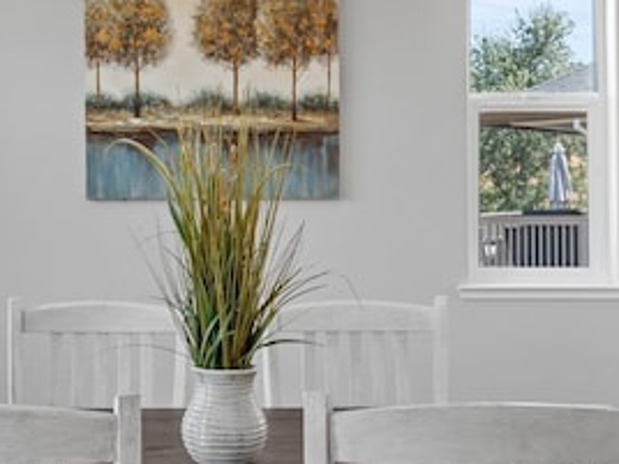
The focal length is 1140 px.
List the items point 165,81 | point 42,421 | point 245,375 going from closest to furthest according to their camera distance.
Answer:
1. point 42,421
2. point 245,375
3. point 165,81

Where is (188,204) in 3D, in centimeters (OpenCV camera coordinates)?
(-18, -4, 169)

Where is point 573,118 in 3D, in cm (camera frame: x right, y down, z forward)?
(95, -41, 424)

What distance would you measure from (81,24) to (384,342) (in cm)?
185

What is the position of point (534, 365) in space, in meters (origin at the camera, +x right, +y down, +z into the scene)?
(0.79, 0.47, 4.07)

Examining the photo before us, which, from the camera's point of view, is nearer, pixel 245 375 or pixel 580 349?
pixel 245 375

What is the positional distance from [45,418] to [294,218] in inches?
111

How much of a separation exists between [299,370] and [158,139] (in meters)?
0.94

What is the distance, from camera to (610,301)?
13.4ft

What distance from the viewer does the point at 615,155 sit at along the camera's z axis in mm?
4133

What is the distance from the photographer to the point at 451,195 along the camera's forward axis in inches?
159

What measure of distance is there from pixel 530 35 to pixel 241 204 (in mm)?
2764

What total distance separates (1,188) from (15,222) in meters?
0.13

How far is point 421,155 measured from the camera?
4.02 metres

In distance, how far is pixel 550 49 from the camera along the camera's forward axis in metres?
4.23

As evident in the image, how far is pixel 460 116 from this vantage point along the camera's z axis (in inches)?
159

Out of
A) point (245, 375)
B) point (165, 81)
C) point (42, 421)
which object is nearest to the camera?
point (42, 421)

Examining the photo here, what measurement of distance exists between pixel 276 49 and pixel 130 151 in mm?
613

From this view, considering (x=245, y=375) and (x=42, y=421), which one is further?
(x=245, y=375)

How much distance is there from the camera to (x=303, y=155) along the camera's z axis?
3.96m

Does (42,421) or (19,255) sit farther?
(19,255)

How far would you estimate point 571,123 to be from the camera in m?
4.24

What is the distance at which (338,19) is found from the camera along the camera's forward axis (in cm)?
398
